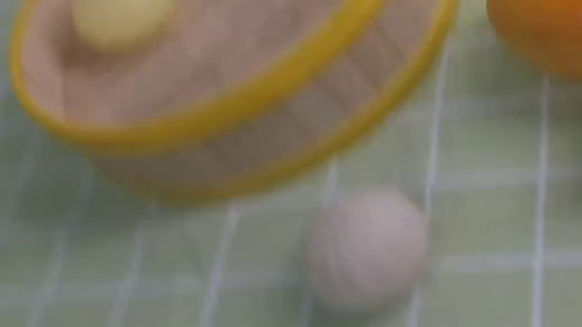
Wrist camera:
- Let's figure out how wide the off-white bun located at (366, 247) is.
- About 1.9 in
